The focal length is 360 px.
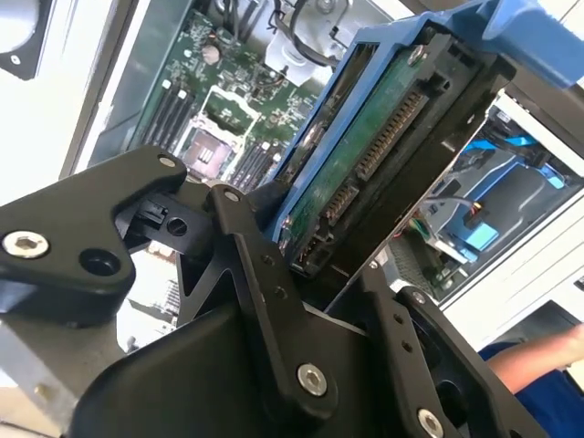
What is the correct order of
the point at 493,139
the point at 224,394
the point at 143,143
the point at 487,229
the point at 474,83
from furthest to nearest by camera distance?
1. the point at 143,143
2. the point at 487,229
3. the point at 493,139
4. the point at 474,83
5. the point at 224,394

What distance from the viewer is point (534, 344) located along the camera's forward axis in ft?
2.824

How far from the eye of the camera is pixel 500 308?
2.072 feet

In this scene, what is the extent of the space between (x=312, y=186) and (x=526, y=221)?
0.337m

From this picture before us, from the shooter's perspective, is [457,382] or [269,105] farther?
[269,105]

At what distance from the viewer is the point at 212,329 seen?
0.070 metres

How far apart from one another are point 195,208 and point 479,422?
89 mm

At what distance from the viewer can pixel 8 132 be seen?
496mm

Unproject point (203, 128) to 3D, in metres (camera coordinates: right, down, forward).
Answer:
(-0.113, -0.120, 0.458)

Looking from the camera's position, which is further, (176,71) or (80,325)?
(176,71)

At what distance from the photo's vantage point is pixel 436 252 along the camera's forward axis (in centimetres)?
44.0

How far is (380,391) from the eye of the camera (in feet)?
0.248

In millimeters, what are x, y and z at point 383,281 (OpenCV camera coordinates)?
(29, 19, 114)

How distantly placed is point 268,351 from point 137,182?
0.175 ft

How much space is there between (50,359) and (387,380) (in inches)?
2.45

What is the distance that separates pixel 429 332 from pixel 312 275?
0.038 meters

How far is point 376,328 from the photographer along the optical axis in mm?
90

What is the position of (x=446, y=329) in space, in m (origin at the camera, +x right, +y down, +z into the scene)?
(0.046, 0.032, 0.106)

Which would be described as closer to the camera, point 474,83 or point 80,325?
point 80,325

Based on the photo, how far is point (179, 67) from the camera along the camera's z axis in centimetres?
42.4

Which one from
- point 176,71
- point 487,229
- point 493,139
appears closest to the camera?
point 493,139

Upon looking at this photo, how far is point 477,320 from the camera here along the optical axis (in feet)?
2.114

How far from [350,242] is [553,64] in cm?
6.0
